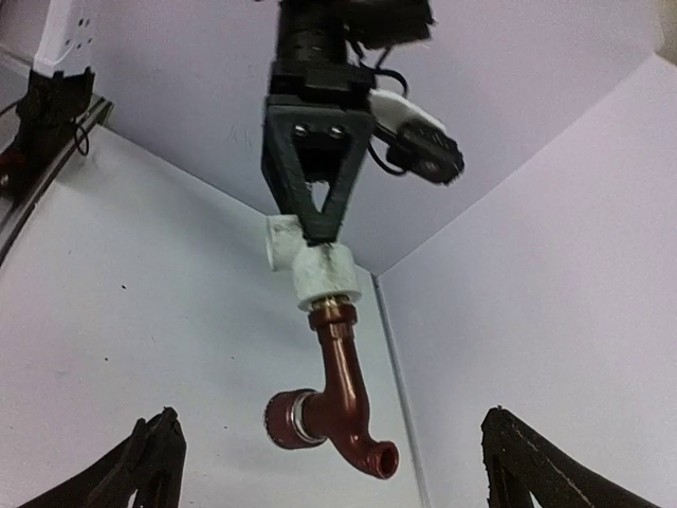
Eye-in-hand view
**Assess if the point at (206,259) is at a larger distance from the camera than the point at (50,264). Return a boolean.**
true

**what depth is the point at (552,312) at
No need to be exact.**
0.57 metres

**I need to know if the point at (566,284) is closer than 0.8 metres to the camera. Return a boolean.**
true

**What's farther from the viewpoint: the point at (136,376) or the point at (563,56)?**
the point at (563,56)

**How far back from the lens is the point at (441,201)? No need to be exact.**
0.81 metres

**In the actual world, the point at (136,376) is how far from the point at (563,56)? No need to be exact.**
0.92 metres

